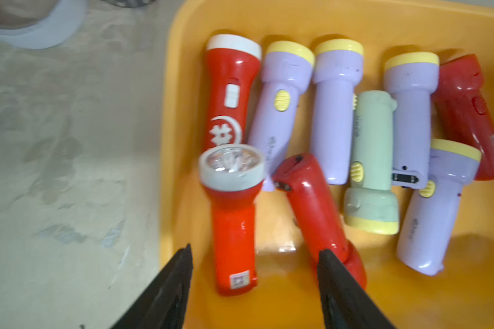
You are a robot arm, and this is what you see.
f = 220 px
1. need to line up on the lavender flashlight seen at (337, 74), how much each way
7.1cm right / 4.7cm up
2. Does the robot need to move its hand up or down, as its camera sees things, to point at the red flashlight seen at (460, 102)?
up
3. lateral offset of the red flashlight seen at (460, 102) from the gripper fingers?
21.0cm right
4. Depth to the pale green flashlight seen at (370, 203), please.
~19.4cm
